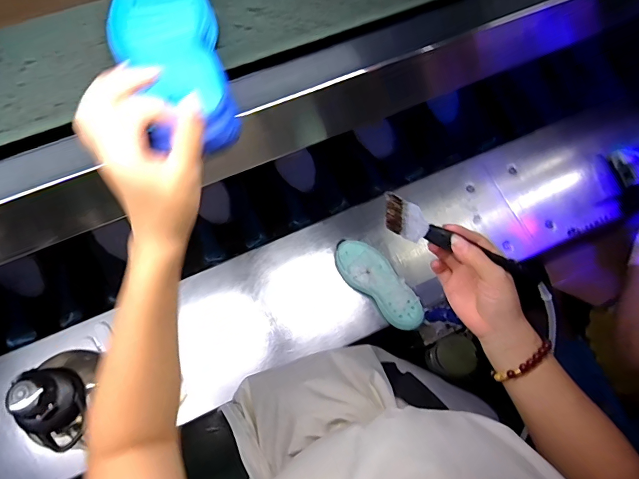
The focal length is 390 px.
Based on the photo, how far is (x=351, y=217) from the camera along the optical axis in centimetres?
75.4

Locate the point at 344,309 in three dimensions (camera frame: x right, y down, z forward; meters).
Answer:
(0.047, 0.132, 0.729)

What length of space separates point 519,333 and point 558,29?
30.82 inches

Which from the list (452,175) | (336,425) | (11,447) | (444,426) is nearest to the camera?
(444,426)

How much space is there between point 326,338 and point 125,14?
54.8 centimetres

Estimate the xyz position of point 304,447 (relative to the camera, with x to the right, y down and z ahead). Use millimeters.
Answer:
(-17, 243, 453)

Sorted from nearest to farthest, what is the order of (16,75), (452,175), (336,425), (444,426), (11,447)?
(444,426), (16,75), (336,425), (11,447), (452,175)

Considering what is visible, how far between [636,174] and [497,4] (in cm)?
49.3

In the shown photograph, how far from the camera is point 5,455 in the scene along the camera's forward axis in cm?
59.5

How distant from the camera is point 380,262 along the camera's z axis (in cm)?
71.2

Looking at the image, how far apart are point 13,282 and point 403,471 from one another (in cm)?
75.2

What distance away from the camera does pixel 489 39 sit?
94.7 cm

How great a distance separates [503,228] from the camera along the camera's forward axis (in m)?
0.78

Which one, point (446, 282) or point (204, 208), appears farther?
point (204, 208)

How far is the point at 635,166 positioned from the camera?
2.641ft

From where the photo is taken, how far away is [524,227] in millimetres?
793

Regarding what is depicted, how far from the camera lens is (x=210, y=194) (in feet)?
2.54

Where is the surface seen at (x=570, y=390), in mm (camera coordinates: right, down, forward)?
(239, 143, 369)

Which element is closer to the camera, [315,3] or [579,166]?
[315,3]

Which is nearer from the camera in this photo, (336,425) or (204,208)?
(336,425)

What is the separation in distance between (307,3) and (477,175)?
54.4 cm

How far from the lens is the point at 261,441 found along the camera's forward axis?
522 mm

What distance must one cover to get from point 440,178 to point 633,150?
1.378ft
